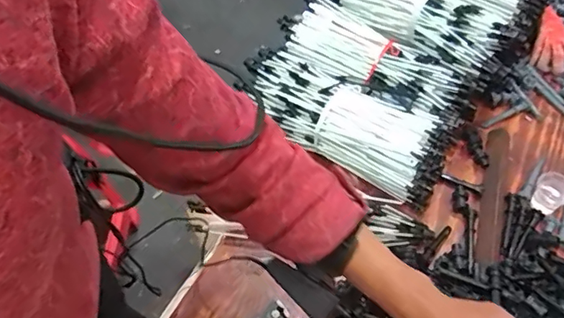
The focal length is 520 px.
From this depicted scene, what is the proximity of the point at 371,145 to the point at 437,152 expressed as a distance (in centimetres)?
9.0

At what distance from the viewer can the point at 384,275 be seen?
1.440 feet

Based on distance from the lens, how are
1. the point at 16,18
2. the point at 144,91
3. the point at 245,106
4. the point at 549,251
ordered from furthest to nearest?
1. the point at 549,251
2. the point at 245,106
3. the point at 144,91
4. the point at 16,18

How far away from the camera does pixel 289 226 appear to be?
17.13 inches

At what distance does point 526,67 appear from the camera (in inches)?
35.28

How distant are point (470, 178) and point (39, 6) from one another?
68.6cm

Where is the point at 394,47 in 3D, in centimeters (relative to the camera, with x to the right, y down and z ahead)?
(17.6, -17.2, 78.5)

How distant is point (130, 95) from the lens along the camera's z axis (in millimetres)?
309

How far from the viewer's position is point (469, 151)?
0.78 meters

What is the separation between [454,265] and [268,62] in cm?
40.6

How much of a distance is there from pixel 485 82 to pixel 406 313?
0.44 m

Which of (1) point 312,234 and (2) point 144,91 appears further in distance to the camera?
(1) point 312,234

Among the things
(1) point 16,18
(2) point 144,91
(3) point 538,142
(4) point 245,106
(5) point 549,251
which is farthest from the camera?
(3) point 538,142

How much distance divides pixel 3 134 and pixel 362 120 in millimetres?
547

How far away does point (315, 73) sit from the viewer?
31.34 inches

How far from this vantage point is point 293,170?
42.9 centimetres

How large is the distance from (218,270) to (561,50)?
28.75 inches

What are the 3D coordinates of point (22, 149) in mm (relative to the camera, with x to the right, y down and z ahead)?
(-104, -4, 220)

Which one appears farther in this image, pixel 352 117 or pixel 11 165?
pixel 352 117

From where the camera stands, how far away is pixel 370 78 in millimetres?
784

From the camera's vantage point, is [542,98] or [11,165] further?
[542,98]

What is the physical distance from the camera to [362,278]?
17.37 inches

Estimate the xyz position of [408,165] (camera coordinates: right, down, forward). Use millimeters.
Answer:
(171, 9, 679)
